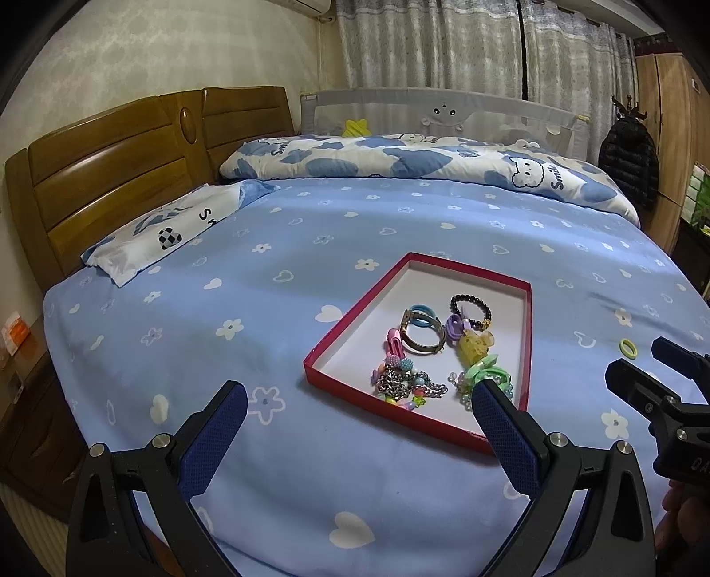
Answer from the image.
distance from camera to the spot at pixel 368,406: 0.237 m
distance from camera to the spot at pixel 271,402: 0.250 m
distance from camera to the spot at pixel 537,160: 0.887 m
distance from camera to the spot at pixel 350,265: 0.484 m
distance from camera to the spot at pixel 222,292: 0.432 m
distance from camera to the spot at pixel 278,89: 1.360 m
